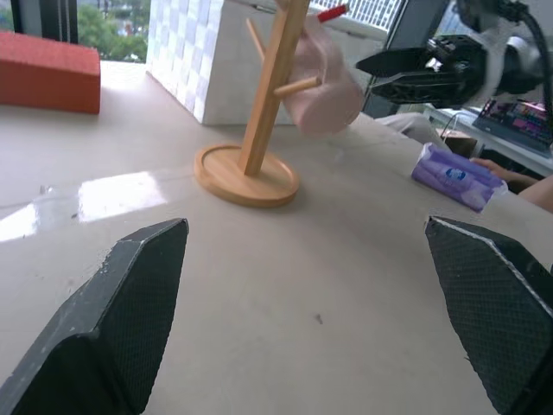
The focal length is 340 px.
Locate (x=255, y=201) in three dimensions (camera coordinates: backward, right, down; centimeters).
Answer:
(-35.9, -2.3, -0.8)

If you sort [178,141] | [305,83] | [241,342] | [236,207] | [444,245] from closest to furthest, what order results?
[444,245] → [241,342] → [305,83] → [236,207] → [178,141]

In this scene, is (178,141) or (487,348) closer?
(487,348)

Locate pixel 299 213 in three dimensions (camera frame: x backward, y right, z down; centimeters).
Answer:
(-38.5, 2.5, 0.4)

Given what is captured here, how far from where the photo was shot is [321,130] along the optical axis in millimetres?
338

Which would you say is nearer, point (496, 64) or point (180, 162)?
point (496, 64)

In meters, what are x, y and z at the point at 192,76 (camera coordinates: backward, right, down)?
(-0.502, -0.126, -0.197)

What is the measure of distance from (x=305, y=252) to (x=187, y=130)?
0.28 m

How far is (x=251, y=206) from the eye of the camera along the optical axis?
1.199 feet

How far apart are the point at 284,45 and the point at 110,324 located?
295mm

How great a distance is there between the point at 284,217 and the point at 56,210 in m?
0.21

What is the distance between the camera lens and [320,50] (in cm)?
29.9

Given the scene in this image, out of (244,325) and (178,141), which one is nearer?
(244,325)

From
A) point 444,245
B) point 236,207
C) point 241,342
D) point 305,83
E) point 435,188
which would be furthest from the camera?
point 435,188

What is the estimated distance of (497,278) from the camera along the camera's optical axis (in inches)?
2.71

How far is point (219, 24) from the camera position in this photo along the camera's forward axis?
431 millimetres

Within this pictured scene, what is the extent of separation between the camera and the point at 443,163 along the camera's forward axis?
0.53 meters

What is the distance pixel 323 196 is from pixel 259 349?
0.791ft

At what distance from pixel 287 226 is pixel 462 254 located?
278 mm

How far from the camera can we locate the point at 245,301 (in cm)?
25.6

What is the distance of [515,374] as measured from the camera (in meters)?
0.06

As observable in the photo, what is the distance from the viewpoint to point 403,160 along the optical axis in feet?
2.08

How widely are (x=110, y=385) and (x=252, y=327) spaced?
18.6 cm
